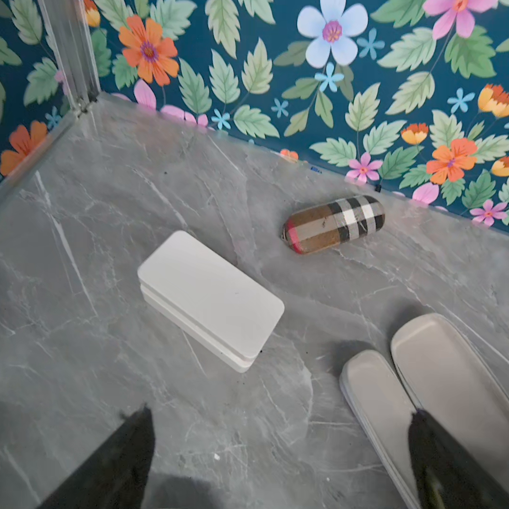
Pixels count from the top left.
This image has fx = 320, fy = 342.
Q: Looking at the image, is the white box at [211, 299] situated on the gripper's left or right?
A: Left, judging by the image.
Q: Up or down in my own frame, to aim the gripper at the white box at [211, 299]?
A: Move down.
